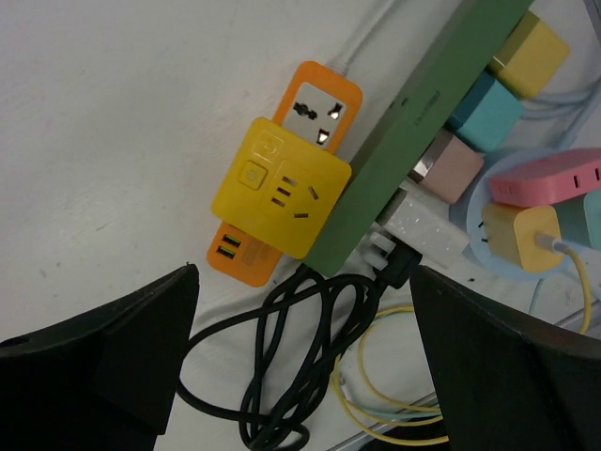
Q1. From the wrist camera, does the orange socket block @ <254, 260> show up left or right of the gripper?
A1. left

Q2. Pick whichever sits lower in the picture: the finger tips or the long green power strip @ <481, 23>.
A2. the finger tips

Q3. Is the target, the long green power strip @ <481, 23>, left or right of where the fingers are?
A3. right

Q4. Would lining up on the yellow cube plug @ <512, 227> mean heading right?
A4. yep

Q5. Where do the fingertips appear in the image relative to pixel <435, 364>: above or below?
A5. above

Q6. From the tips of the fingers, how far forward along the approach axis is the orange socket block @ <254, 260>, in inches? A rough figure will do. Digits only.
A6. 3

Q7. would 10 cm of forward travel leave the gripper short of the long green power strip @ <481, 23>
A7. yep

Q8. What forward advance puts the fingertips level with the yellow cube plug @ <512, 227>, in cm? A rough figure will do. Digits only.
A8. 7

